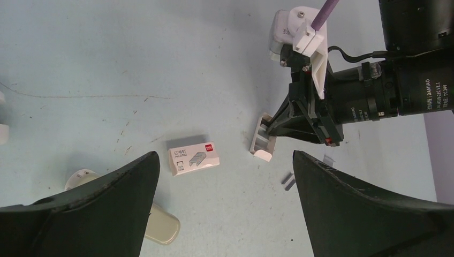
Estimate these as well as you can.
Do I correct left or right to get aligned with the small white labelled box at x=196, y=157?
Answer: left
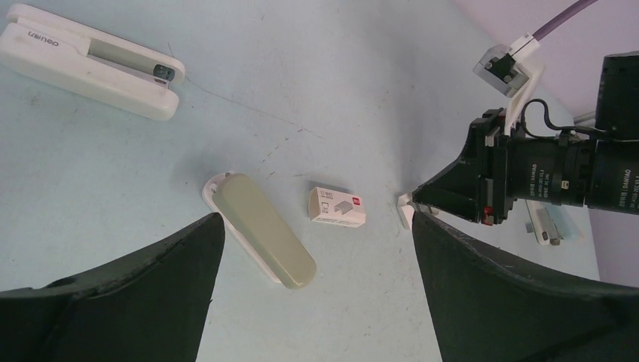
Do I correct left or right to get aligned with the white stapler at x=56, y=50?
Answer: left
